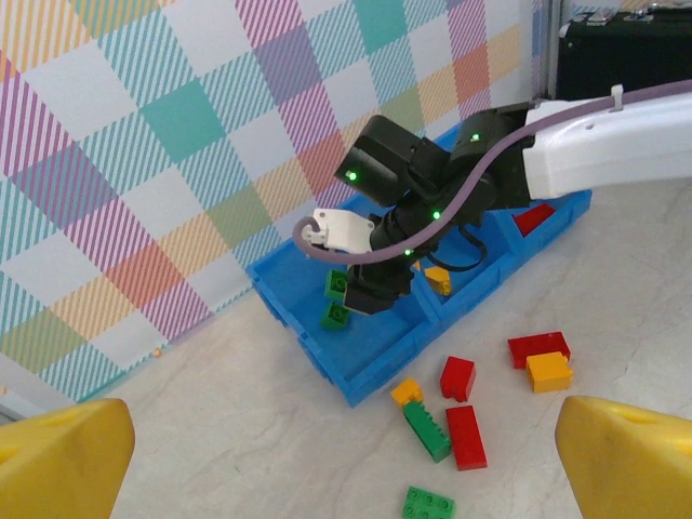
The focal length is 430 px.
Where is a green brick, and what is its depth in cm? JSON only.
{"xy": [436, 442], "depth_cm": 45.9}
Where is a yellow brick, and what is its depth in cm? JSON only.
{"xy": [548, 370], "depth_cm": 47.8}
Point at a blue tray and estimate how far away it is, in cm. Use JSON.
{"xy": [359, 357], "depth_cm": 59.4}
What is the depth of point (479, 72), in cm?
83.0
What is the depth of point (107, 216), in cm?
59.3
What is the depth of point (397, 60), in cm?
71.9
